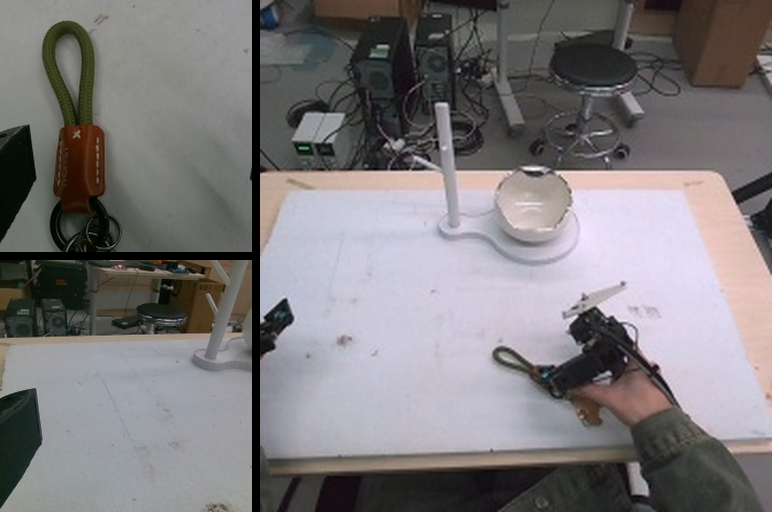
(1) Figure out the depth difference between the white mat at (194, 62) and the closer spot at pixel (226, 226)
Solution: 25 mm
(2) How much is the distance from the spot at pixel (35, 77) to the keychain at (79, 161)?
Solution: 64 mm
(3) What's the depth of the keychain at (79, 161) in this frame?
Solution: 114 mm
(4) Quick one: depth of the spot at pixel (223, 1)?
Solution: 144 mm
